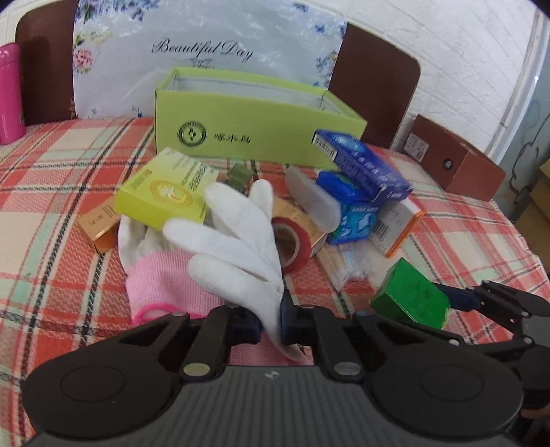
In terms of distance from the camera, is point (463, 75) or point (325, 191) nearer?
point (325, 191)

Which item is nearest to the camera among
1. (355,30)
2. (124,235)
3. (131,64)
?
(124,235)

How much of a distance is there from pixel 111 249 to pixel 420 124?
64.8 centimetres

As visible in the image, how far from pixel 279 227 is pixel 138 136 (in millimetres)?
270

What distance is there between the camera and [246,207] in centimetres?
16.8

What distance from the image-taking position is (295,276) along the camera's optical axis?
0.22 meters

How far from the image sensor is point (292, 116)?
29.2 centimetres

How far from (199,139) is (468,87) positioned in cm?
72.2

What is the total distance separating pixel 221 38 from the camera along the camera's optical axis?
32.6 centimetres

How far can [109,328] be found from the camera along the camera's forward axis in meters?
0.14

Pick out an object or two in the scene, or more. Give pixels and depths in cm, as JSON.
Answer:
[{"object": "white glove", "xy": [237, 237], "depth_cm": 15.4}]

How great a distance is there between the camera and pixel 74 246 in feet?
0.58

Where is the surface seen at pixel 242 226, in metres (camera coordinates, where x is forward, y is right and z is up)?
(0.161, -0.018, 0.004)

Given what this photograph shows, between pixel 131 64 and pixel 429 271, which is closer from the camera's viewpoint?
pixel 429 271

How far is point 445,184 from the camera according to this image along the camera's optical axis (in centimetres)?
45.2

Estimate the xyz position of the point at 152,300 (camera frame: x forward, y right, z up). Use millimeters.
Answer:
(140, -73, -41)

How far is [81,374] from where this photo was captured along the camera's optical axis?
4.7 centimetres

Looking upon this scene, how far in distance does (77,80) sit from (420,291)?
0.58m
